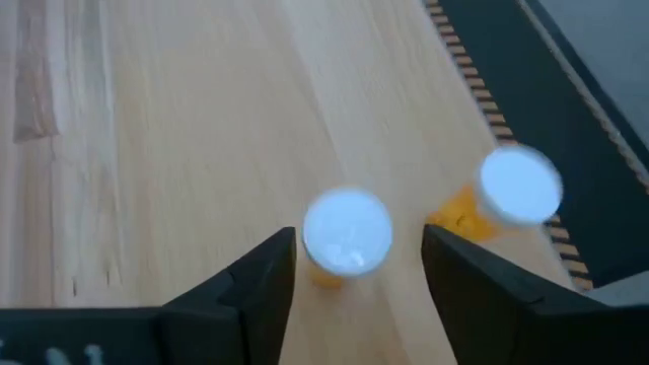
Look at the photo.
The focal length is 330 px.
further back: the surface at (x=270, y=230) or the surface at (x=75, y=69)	The surface at (x=75, y=69).
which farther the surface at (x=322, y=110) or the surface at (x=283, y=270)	The surface at (x=322, y=110).
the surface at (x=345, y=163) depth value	17 centimeters.
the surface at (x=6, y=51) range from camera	36 centimeters.
